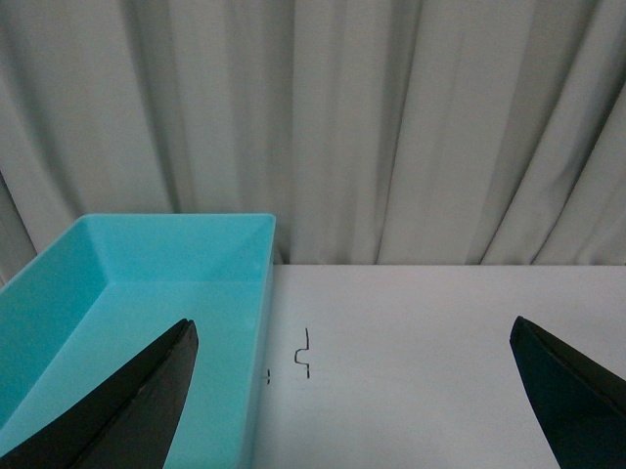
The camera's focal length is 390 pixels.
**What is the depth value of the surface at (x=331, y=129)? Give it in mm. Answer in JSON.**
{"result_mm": 444}

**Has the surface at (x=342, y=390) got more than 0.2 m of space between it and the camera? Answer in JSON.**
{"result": true}

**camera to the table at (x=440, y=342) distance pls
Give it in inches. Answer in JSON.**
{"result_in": 17}

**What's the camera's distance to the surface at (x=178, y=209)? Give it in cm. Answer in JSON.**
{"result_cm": 52}

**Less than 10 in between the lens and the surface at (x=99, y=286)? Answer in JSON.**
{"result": false}

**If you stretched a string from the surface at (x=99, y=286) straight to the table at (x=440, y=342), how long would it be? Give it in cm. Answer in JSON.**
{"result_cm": 43}

